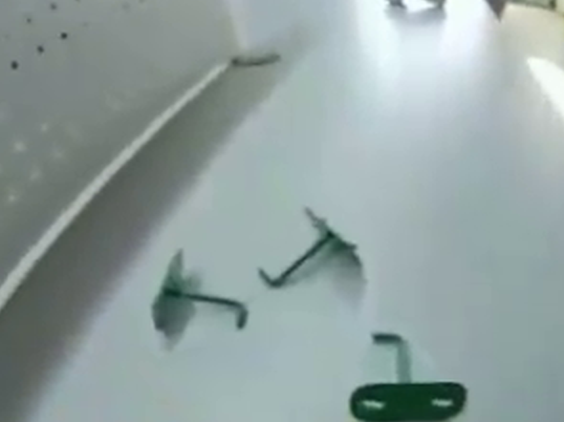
1. For the log: distance between the point at (444, 151) and the table at (463, 184)? Reply in plain English.
approx 1.6 inches
2. Please report how much more distance separates the camera from the point at (125, 117) than from the table at (463, 184). Reply in plain English.
3.5 inches farther.
3. Say which is more distant from the camera: the point at (520, 178) or the point at (454, 134). Reply in plain English.
The point at (454, 134) sits farther back.
4. Next: the point at (381, 329) or the point at (444, 151), which is closer to the camera? Reply in plain English.
The closer one is the point at (381, 329).
5. I'm checking: the point at (431, 161) further than 22 inches from the camera? (yes/no)
no
6. At what distance from the camera does the point at (188, 182) appear? Reply in plain English.
Approximately 11.5 inches.
